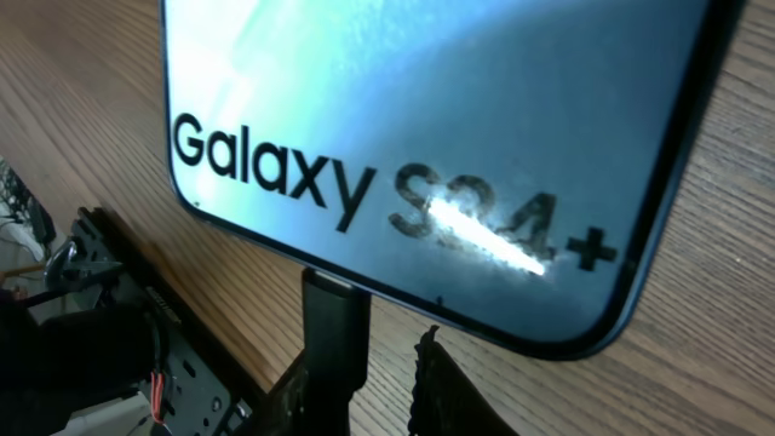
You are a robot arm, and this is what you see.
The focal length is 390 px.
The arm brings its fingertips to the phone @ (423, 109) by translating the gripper 5 millimeters right, 63 millimeters up and 25 millimeters back.
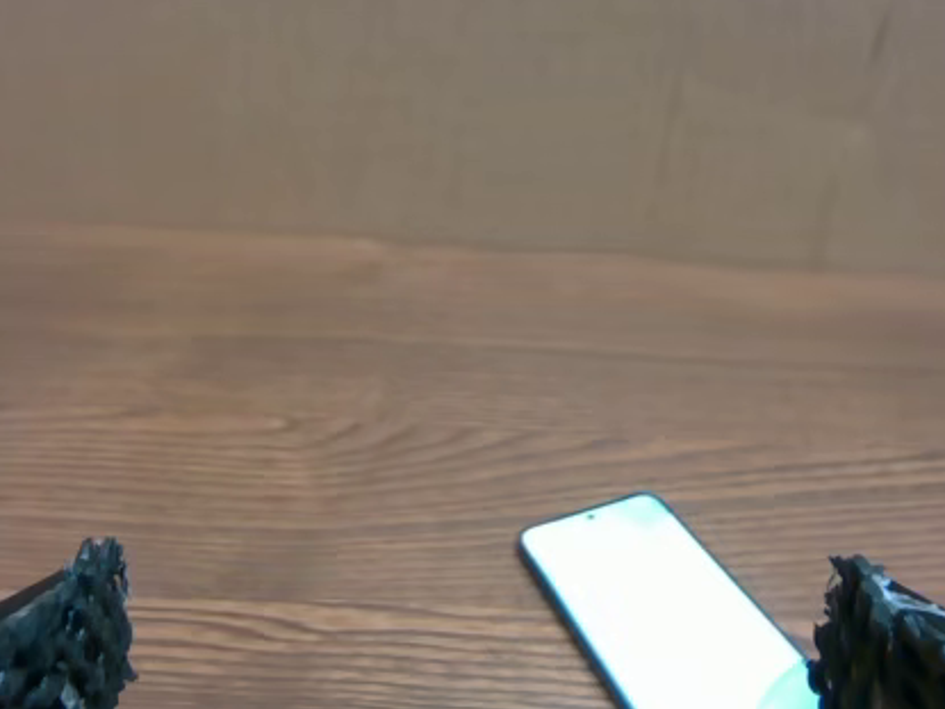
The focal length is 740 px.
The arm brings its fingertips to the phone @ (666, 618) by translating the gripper 72 millimeters right, 155 millimeters down and 143 millimeters forward.
